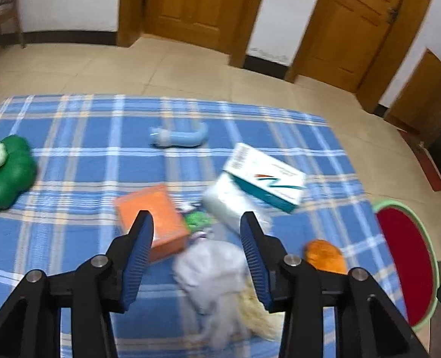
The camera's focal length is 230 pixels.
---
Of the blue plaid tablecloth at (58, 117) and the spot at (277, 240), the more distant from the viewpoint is the blue plaid tablecloth at (58, 117).
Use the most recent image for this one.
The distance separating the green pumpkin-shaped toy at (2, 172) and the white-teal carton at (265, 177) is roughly 10.9 inches.
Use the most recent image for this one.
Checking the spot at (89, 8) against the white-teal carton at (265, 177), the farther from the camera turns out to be the spot at (89, 8).
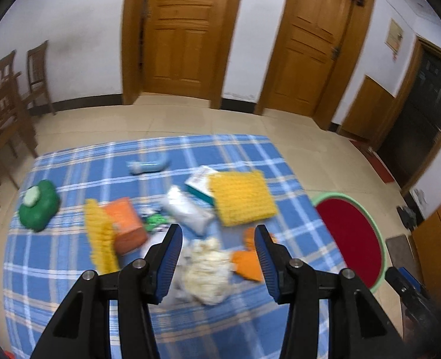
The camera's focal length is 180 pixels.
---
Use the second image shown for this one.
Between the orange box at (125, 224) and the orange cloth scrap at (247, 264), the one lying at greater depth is the orange cloth scrap.
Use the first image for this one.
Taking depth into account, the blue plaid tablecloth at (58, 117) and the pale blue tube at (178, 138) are 6.7 inches apart.
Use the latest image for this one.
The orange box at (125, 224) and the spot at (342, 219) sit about 18.3 inches from each other.
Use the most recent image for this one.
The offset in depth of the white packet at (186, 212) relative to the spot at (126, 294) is 6.5 inches.
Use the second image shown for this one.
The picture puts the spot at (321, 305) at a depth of 6.7 inches.
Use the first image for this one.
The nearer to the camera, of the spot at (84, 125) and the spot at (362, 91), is the spot at (84, 125).
